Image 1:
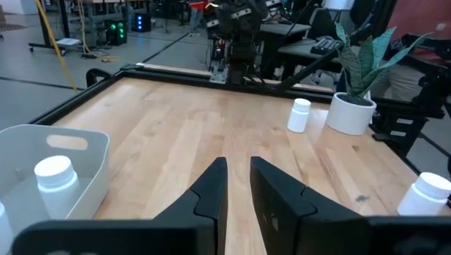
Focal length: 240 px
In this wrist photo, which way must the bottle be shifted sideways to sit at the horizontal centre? Left
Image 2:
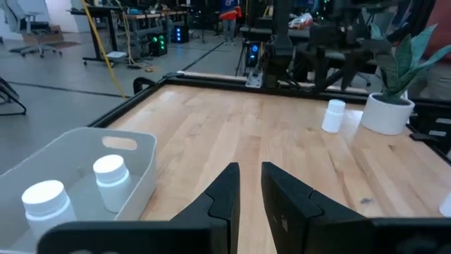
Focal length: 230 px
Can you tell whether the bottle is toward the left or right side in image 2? Left
